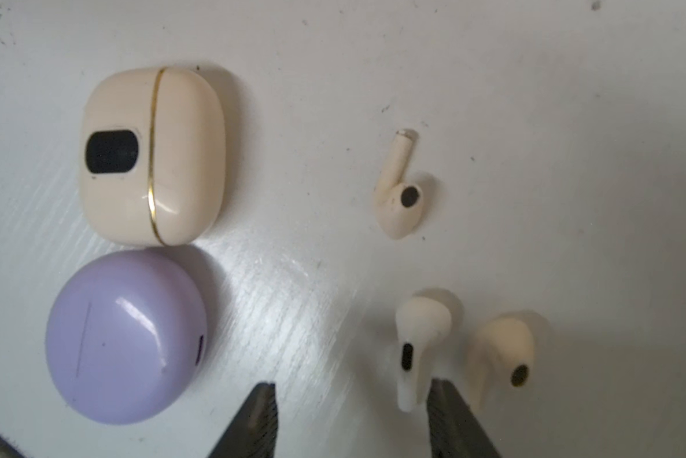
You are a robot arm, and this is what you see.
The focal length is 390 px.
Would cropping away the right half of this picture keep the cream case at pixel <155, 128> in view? yes
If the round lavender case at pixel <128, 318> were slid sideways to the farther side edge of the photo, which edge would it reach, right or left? right
